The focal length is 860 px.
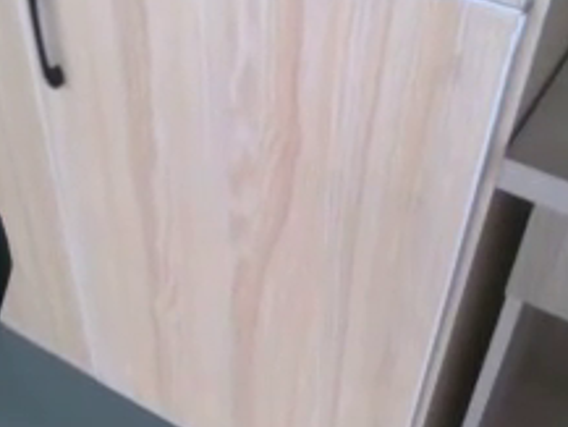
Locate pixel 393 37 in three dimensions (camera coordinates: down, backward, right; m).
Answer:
(-0.112, -0.565, 0.071)

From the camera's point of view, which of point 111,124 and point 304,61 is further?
point 111,124

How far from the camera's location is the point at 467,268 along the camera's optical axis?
25.77 inches

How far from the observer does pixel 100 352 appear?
1008mm

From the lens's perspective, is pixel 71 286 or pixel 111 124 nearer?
pixel 111 124

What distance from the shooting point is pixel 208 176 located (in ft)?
2.39

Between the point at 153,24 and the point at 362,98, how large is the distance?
0.17 m

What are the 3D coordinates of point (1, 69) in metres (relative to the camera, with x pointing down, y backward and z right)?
(-0.129, -0.782, -0.256)

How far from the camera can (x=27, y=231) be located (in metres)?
0.92

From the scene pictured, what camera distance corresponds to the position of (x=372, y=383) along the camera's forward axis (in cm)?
78.6

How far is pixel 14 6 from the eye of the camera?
2.373ft

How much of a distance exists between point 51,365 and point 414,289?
0.64m

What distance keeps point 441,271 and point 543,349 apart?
0.47m

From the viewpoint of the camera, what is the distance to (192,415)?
0.99 metres

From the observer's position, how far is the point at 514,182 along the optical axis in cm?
58.4

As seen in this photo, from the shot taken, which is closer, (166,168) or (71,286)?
(166,168)

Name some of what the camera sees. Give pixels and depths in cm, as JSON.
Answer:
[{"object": "cabinet doors", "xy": [231, 182], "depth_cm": 71.9}]

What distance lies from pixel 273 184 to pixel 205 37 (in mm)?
129
